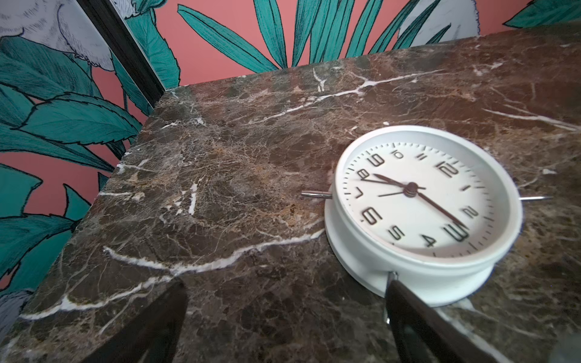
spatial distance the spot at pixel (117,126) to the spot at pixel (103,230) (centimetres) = 21.2
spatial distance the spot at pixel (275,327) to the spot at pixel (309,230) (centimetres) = 7.0
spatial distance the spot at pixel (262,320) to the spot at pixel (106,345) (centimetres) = 10.4
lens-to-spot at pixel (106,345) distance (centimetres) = 6.0
